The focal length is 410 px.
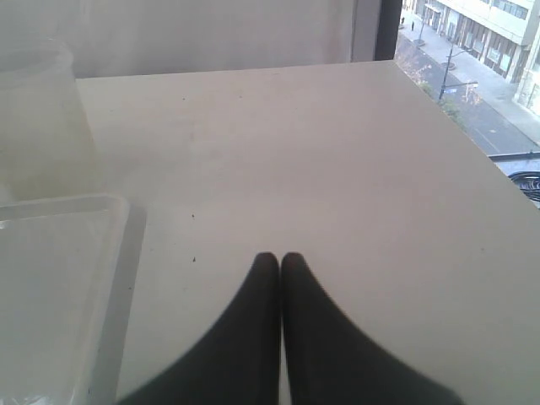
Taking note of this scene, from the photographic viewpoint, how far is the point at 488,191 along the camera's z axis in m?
0.43

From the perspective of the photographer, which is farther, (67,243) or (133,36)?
(133,36)

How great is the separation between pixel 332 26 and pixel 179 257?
0.63 metres

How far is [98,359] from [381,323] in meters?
0.20

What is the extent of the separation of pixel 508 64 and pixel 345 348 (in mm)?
2135

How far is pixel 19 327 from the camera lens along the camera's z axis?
1.009 ft

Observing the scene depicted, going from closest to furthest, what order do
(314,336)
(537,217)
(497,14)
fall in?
(314,336), (537,217), (497,14)

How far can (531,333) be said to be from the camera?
294mm

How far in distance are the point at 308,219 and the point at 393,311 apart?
122 mm

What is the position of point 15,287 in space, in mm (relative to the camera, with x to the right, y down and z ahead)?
(-205, 85, 339)

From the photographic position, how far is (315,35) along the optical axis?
0.83 meters

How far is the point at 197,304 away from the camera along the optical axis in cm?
32.2

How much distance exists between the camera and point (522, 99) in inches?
74.05

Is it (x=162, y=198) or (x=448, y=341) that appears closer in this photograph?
(x=448, y=341)

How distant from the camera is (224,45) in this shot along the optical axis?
805mm

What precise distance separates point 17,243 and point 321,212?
0.935 ft

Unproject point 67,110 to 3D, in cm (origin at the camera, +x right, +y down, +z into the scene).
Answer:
(-19.4, -6.8, 40.2)

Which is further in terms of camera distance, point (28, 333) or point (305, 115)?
point (305, 115)

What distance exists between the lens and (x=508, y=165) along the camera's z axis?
182.0 cm

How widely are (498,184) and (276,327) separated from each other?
44.0 centimetres

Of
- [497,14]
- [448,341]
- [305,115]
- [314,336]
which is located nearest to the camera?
[314,336]

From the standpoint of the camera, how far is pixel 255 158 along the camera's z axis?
50.3 cm

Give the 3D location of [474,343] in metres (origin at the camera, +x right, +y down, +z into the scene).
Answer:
(0.141, 0.111, 0.289)
